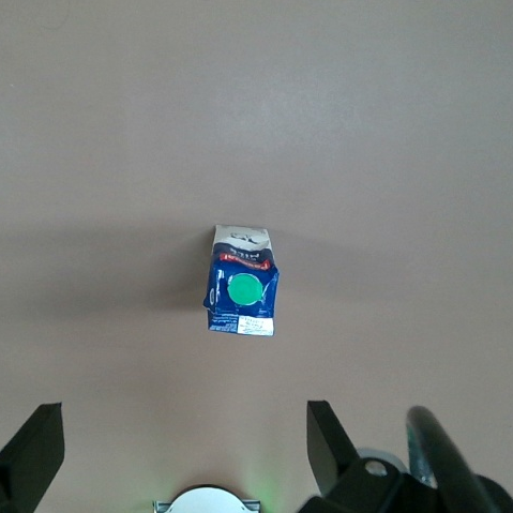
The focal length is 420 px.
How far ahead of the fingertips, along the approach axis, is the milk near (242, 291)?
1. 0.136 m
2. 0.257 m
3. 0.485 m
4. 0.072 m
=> 2
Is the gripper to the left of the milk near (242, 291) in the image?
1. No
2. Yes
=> 2
